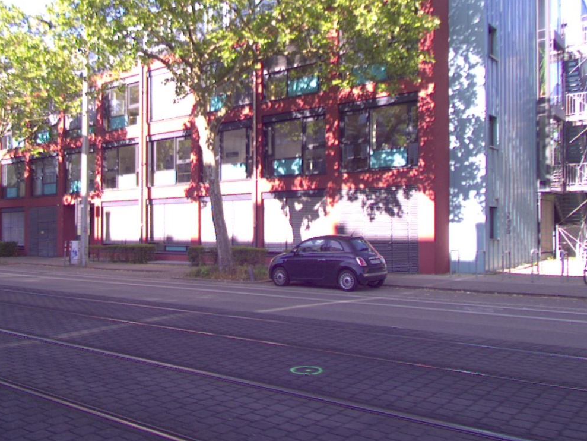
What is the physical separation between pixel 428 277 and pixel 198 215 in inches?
464

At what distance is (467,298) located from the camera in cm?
1497

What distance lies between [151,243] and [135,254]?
7.26 feet

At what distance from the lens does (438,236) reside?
2123 cm

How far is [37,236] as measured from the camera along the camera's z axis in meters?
35.4

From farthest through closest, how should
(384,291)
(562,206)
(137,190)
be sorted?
(562,206) > (137,190) > (384,291)

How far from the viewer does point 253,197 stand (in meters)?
25.3

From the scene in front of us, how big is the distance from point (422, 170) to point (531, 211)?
7.51 meters

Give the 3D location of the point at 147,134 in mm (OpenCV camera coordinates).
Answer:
(-7414, -4243, 29430)

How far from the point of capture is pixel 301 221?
2410 centimetres

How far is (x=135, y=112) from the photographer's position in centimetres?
3314

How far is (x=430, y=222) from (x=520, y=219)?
18.5 feet

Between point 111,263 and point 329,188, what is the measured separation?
12.1m

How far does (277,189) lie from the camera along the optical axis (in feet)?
81.0

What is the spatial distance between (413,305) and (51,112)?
23.0 metres

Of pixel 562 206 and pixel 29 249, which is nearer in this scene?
pixel 562 206

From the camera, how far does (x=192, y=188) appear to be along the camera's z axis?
27.6m

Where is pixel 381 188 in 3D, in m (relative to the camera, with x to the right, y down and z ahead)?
(3.13, -1.12, 22.03)

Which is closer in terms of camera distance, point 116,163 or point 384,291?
point 384,291

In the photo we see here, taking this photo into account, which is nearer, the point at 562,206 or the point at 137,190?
the point at 137,190

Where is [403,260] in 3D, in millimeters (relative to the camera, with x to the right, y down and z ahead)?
(3839, 1381, 21557)

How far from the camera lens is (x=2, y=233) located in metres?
37.9

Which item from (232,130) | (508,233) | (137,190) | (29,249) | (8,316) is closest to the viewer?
(8,316)
